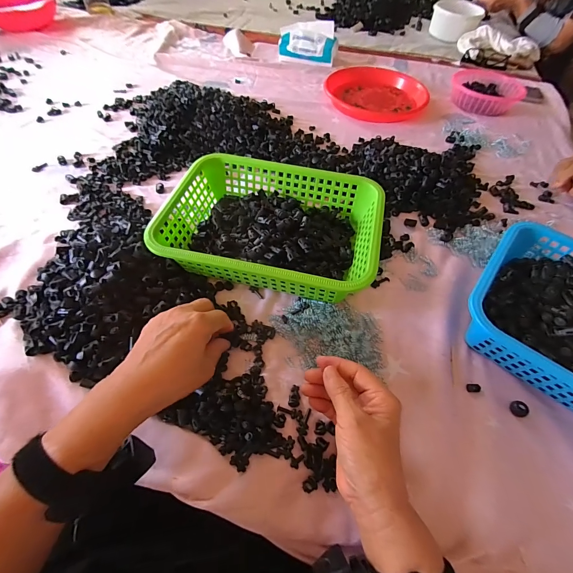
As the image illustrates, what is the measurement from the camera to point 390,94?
2.553 ft

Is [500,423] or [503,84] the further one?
[503,84]

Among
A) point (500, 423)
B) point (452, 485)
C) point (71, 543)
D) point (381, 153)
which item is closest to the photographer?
point (71, 543)

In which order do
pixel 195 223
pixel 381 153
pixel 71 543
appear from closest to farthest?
pixel 71 543, pixel 195 223, pixel 381 153

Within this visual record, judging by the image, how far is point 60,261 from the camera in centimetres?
43.3

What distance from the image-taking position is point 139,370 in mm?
251

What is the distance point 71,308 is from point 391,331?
0.407 m

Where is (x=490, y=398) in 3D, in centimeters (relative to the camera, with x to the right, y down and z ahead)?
(24.5, 13.5, 36.4)

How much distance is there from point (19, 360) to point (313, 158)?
0.538m

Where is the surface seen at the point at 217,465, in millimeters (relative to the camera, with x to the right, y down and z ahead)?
(-70, 183, 309)

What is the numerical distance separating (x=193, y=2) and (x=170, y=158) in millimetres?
1003

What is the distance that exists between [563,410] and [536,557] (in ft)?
0.512

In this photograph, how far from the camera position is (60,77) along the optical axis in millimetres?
796

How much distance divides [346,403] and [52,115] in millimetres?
871

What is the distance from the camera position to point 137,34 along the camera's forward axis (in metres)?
0.953

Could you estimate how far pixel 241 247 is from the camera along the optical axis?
1.420 ft

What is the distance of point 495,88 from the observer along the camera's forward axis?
0.794 m

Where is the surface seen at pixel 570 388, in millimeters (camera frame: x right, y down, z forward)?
(305, 110, 325)

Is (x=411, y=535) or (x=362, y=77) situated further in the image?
(x=362, y=77)

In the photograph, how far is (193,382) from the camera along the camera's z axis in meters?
0.278

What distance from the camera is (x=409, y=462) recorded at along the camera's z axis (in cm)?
32.8

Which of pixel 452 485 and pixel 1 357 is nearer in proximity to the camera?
pixel 452 485

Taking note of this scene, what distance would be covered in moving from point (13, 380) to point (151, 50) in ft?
3.197
